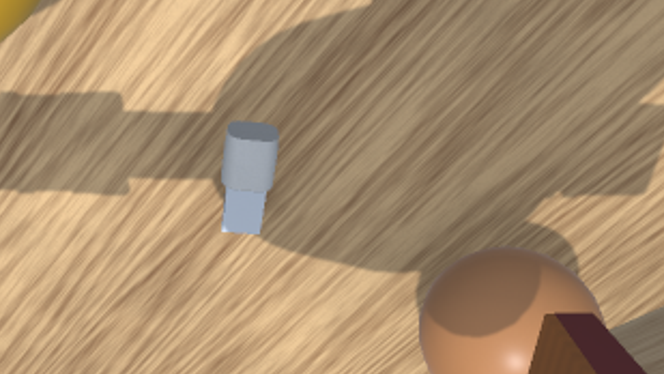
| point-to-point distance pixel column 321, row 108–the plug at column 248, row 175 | 3cm. |
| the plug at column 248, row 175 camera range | 19cm. |
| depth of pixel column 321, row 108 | 20cm. |
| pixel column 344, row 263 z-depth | 23cm. |
